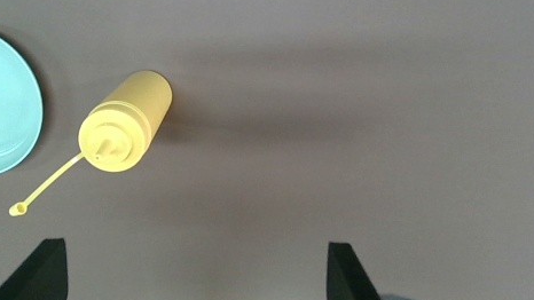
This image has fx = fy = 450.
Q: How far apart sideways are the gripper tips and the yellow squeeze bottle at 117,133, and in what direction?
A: My estimate is 8.7 cm to the left.
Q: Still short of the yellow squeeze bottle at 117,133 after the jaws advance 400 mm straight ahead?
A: no
